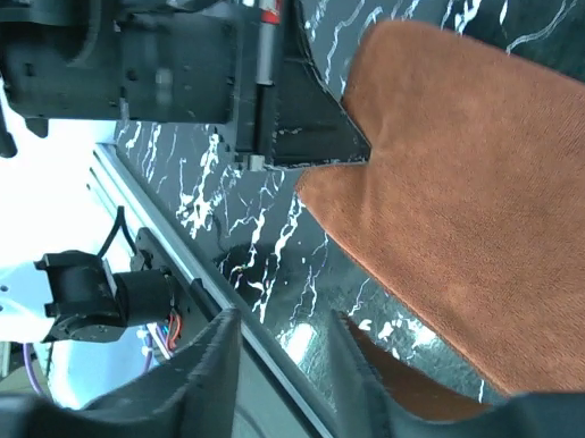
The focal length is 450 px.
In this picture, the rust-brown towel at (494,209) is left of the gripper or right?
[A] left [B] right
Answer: B
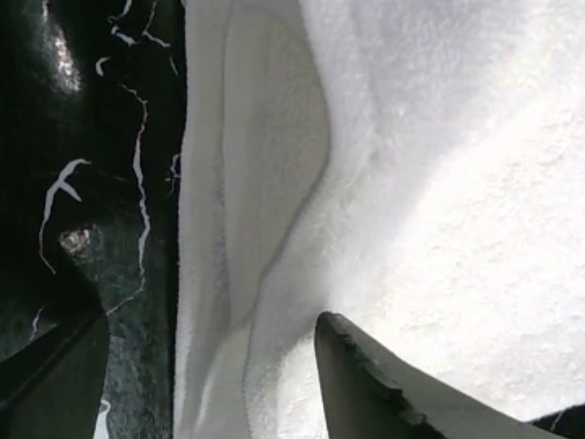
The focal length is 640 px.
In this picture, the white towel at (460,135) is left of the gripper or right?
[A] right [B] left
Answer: A
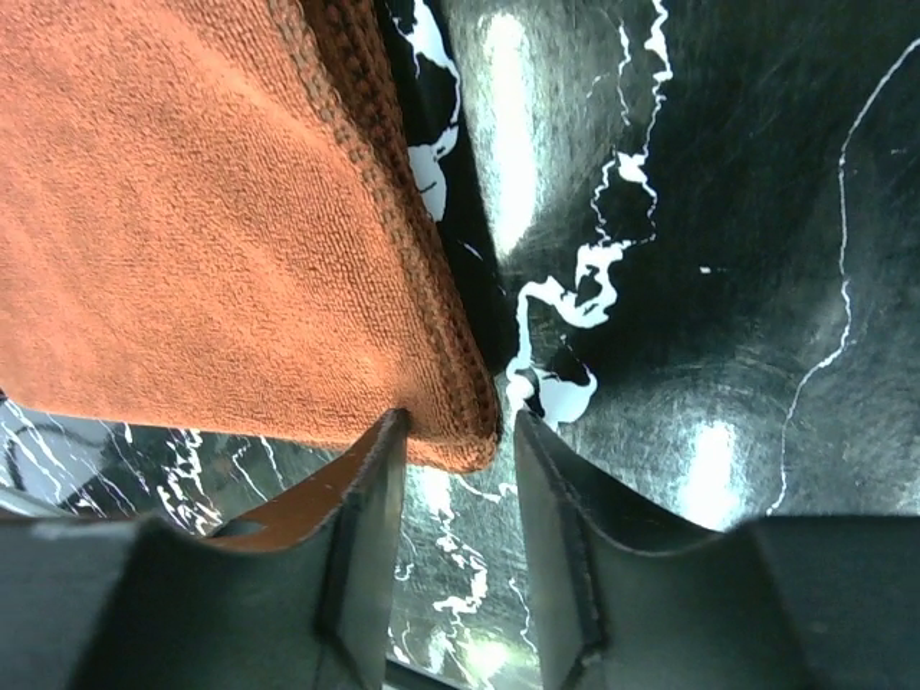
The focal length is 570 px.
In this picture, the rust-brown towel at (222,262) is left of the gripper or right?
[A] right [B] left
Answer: B
